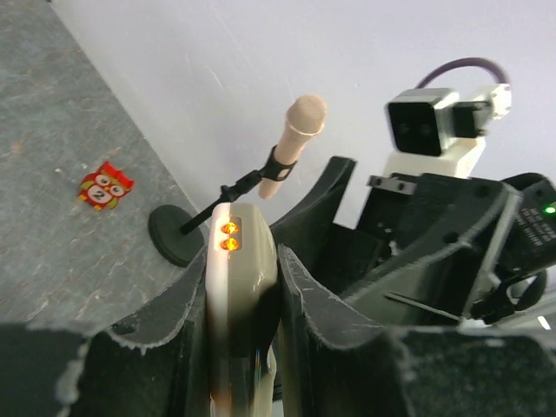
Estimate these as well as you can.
Please compare the remote at (240,287) and the red owl sticker at (105,187) and say which is nearer to the camera. Answer in a sentence. The remote is closer to the camera.
The point at (535,57) — depth (meters)? Tell me briefly. Approximately 0.583 m.
I need to know which of the point at (59,44) and the point at (13,172) is farther from the camera. Answer in a sentence. I think the point at (59,44).
